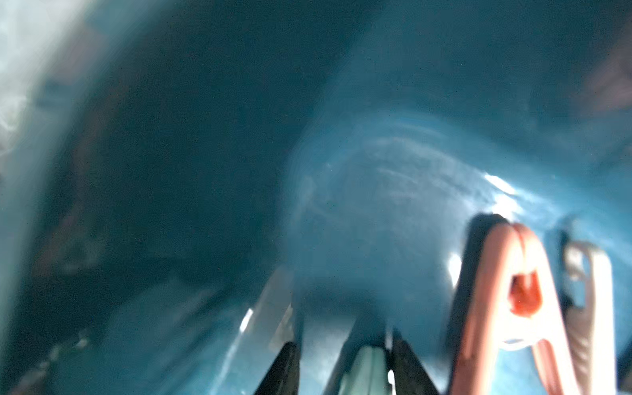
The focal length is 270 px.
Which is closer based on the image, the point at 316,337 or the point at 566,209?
the point at 566,209

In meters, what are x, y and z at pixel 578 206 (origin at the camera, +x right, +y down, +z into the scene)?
(0.075, 0.002, 0.071)

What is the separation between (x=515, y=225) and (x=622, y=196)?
0.030 m

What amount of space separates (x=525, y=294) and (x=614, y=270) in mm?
30

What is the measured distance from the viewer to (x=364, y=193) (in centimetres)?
8.4

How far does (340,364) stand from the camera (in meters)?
0.094

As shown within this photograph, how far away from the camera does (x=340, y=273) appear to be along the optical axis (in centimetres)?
8.9

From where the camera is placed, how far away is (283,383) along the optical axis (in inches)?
3.09

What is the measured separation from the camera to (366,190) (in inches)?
3.30

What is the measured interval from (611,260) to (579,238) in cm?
1.1

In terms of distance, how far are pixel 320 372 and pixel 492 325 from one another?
59mm

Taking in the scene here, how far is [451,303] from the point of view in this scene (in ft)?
0.272

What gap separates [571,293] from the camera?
0.243 feet

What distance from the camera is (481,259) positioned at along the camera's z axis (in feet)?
0.257

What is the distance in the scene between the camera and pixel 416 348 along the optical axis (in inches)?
3.43

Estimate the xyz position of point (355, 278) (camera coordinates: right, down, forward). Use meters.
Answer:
(0.014, 0.025, 0.089)

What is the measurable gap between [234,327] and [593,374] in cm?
11.2

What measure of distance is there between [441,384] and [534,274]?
47 mm

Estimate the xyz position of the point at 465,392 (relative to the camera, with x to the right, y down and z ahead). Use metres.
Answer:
(0.046, 0.056, 0.078)
